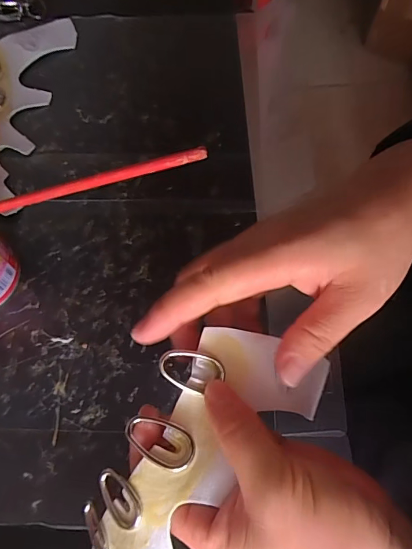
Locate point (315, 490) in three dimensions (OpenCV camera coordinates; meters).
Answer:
(0.043, 0.086, 0.160)

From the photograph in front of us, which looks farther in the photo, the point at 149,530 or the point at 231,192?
the point at 231,192

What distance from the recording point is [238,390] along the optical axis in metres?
0.202

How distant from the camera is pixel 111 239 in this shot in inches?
12.32

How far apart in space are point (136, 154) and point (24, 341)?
0.572ft

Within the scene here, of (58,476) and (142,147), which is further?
(142,147)

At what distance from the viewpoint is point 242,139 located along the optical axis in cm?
35.6

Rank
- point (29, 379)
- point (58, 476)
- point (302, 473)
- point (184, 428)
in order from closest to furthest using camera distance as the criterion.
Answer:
point (302, 473), point (184, 428), point (58, 476), point (29, 379)

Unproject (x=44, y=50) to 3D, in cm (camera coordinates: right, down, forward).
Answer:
(-15.0, -20.6, 39.0)

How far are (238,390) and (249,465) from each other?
0.042m

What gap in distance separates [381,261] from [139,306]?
0.166m

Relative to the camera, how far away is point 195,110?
1.195 ft

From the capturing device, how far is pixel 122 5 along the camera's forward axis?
59.7cm

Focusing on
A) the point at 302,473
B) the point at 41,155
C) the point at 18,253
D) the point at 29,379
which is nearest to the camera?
the point at 302,473

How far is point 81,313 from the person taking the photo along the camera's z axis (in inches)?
11.44

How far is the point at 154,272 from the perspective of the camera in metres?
0.302

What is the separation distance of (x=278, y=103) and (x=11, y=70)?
1187 millimetres

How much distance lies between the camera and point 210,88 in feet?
1.243

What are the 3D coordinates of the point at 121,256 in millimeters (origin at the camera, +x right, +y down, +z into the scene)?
(-63, -13, 308)

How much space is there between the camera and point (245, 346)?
20.9 centimetres

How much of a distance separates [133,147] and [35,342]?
179 millimetres

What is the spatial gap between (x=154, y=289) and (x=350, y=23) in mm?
1608

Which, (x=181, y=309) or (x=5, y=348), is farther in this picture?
(x=5, y=348)
